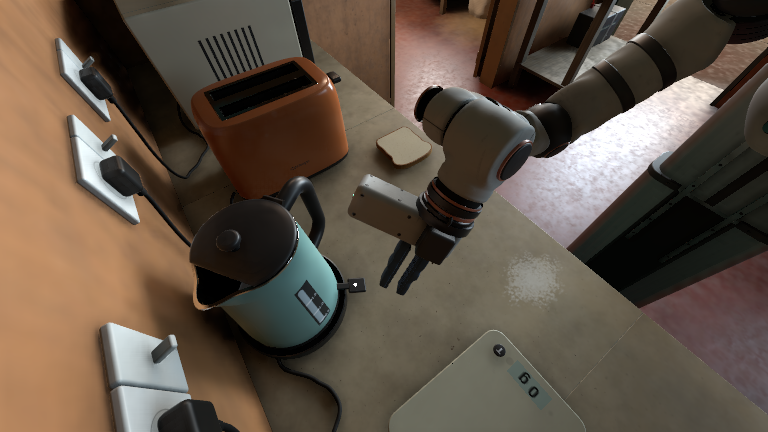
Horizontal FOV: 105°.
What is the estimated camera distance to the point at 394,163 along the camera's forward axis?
0.678 metres

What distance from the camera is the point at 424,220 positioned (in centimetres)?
31.5

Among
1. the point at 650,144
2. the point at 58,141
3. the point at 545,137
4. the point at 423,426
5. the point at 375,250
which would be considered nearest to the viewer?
the point at 58,141

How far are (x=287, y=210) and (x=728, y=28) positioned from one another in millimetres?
558

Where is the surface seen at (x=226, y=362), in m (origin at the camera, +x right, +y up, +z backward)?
(-0.215, -0.200, -0.404)

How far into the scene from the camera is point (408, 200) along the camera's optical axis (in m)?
0.332

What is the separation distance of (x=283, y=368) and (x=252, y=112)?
0.420 m

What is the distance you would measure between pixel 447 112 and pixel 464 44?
2.916m

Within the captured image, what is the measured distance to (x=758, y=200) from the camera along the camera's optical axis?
0.531 meters

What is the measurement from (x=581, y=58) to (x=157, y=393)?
7.782ft

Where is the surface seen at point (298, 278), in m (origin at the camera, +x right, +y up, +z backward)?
(-0.101, -0.074, -0.350)

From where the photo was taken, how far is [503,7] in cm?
191.9

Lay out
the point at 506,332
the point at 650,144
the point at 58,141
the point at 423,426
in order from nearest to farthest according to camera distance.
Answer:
the point at 58,141 → the point at 423,426 → the point at 506,332 → the point at 650,144

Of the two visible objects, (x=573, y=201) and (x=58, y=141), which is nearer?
(x=58, y=141)

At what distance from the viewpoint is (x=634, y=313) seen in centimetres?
49.1

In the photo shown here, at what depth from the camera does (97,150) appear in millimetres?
372

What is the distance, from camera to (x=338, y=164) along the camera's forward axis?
0.698 meters

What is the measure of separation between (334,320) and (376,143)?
1.395ft

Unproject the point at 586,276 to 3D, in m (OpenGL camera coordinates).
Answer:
(0.362, -0.108, -0.529)

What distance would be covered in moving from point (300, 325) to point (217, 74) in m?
0.631

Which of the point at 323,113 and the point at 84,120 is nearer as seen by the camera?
the point at 84,120

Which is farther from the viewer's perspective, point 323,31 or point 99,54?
point 323,31

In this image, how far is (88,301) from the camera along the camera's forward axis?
0.747 feet
